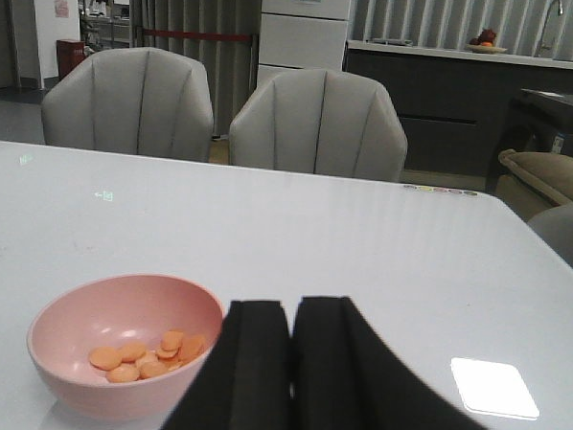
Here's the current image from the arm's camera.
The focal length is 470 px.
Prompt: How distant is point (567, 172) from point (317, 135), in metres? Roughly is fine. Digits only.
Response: 0.71

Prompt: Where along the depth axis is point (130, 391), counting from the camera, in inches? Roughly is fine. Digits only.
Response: 11

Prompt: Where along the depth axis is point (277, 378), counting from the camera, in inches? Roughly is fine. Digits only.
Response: 3

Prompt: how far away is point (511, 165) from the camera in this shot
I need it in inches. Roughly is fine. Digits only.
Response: 62

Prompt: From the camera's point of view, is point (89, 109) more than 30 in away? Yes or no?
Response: yes

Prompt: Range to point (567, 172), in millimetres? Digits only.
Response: 1353

